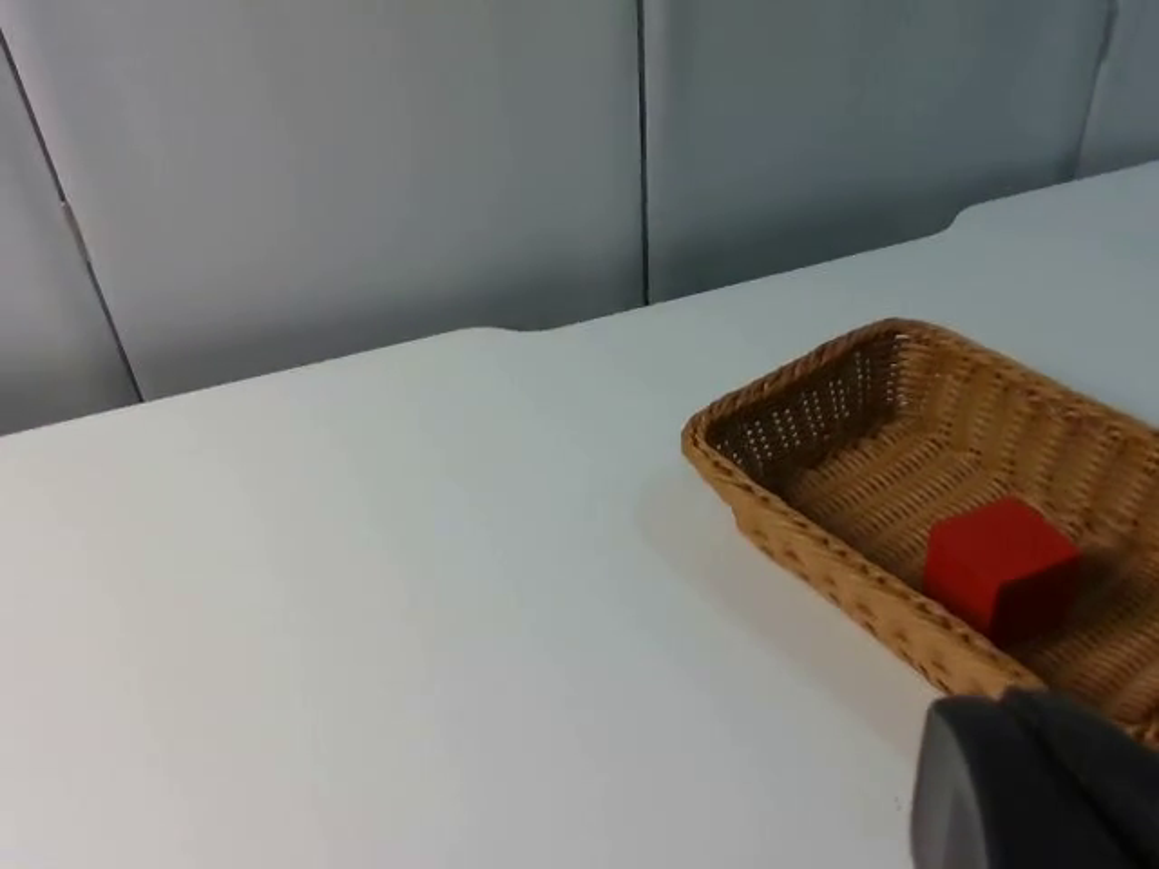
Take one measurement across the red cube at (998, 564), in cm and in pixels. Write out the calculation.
True size ≈ 7.4 cm
Edges: (940, 523), (1065, 612)
Apparent size = √((1065 - 940)² + (612 - 523)²) = 153 px
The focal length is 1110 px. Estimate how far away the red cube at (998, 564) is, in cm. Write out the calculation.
Depth = focal length · true size / apparent size = 1110 · 7.4 / 153 = 53.7 cm
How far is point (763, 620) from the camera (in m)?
0.59
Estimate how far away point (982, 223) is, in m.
0.92
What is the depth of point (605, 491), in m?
0.68
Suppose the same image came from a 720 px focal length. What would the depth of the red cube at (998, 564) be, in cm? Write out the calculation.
Depth = focal length · true size / apparent size = 720 · 7.4 / 153 = 34.8 cm
